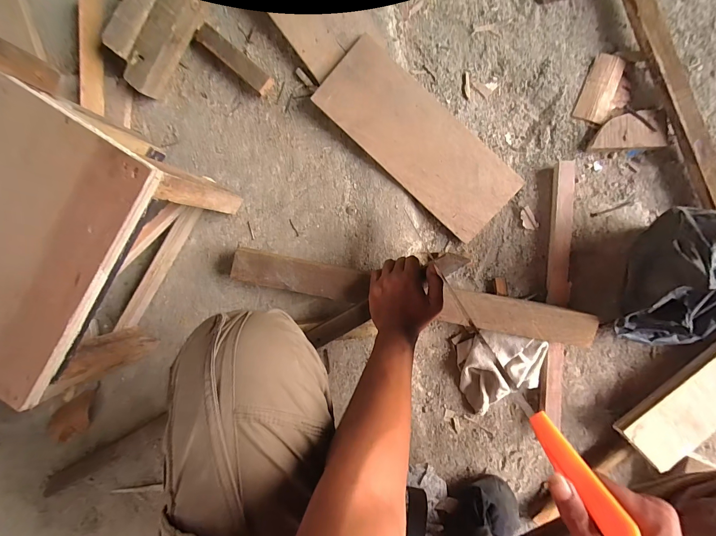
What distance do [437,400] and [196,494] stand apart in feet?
1.315

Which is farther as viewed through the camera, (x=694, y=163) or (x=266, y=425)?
(x=694, y=163)

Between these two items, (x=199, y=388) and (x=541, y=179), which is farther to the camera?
(x=541, y=179)

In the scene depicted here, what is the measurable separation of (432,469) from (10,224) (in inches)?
30.09

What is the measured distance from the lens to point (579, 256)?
0.517m

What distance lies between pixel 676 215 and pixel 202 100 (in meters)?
0.729

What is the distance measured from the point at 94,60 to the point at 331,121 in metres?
0.406

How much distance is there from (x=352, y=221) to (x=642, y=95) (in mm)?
508

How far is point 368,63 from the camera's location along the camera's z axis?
0.497 metres

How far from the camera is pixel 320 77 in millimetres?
523

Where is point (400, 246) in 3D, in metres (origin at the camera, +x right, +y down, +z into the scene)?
(0.070, -0.035, 0.539)

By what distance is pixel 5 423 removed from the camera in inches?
24.46

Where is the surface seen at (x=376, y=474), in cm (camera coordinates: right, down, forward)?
(1.4, 15.1, 23.8)

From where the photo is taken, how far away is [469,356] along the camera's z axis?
52.4cm

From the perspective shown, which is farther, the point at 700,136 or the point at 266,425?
the point at 700,136

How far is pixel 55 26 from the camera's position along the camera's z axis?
580 millimetres

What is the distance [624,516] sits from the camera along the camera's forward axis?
23.9 centimetres

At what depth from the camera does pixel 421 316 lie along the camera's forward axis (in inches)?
17.18

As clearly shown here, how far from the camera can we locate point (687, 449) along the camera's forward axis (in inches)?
19.28

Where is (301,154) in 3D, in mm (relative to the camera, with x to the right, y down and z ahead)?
(-95, -192, 546)

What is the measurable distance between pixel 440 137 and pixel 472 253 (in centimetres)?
19.4
